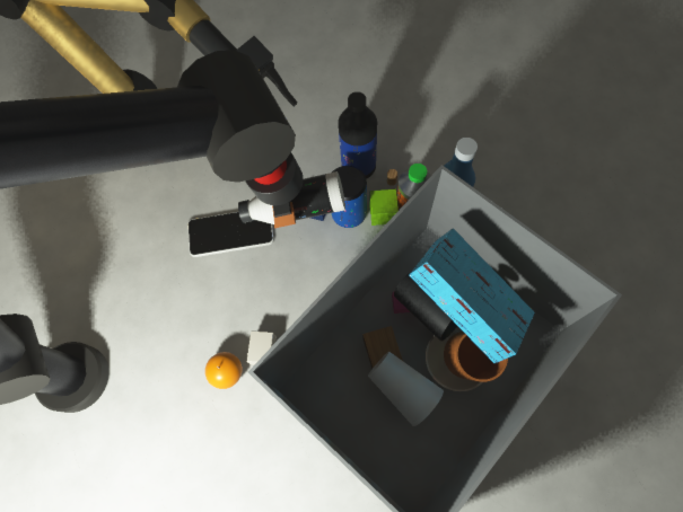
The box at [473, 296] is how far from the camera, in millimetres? 733 millimetres
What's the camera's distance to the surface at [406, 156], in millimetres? 1041 millimetres
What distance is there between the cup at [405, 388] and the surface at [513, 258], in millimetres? 261 millimetres
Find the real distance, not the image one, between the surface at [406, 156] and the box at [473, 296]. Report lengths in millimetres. 400 millimetres
